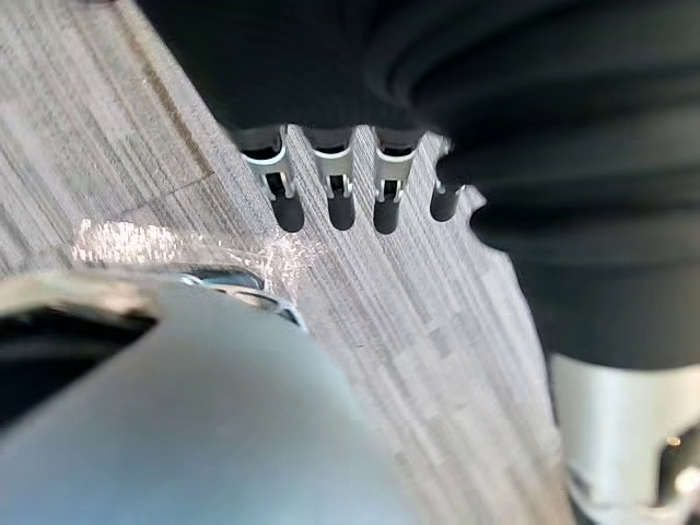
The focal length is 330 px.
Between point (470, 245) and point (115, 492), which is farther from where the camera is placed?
point (470, 245)

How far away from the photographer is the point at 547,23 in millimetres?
43

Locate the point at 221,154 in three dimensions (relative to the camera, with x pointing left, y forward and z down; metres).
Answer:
(0.206, 0.495, -0.176)

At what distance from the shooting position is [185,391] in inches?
3.96

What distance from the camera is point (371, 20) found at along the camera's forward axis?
55 mm

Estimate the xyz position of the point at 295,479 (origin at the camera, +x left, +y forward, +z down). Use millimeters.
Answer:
(18, 92, 57)

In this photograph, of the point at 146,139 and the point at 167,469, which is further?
the point at 146,139

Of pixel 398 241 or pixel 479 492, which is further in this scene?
pixel 479 492

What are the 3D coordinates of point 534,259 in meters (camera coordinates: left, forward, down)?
(-0.033, 0.062, -0.002)

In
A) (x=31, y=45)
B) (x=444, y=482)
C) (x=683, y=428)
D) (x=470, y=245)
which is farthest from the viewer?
(x=444, y=482)

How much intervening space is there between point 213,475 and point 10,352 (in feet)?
0.267

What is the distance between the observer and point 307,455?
0.333 feet

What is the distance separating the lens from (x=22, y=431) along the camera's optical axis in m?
0.079

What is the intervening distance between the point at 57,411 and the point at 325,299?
0.501m

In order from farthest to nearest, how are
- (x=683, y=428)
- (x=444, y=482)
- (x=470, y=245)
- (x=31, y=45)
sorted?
(x=444, y=482) > (x=470, y=245) > (x=31, y=45) > (x=683, y=428)

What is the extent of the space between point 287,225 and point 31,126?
501 mm

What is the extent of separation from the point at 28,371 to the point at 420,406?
66.9 cm

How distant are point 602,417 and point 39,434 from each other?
127 millimetres

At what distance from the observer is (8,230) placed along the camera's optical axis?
437 millimetres

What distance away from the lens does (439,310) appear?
2.185ft

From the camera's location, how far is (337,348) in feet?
1.991

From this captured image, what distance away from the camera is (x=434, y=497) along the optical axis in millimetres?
717

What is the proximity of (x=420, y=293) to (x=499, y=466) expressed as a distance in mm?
469
